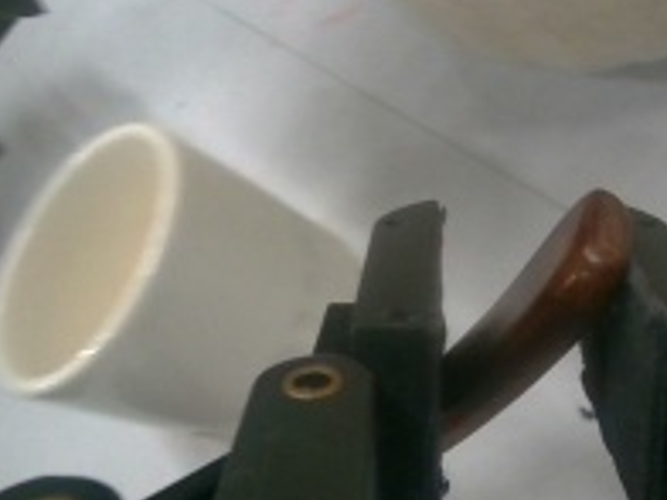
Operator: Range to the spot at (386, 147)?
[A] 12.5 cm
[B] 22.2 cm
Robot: [B]
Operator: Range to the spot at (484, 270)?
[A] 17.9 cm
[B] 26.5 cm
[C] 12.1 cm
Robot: [A]
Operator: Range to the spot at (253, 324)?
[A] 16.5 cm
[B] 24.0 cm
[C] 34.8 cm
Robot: [A]
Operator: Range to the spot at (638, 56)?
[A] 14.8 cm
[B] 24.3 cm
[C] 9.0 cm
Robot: [A]
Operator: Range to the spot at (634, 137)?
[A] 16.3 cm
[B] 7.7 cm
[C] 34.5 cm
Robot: [A]
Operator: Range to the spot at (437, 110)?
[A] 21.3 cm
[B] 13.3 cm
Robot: [A]
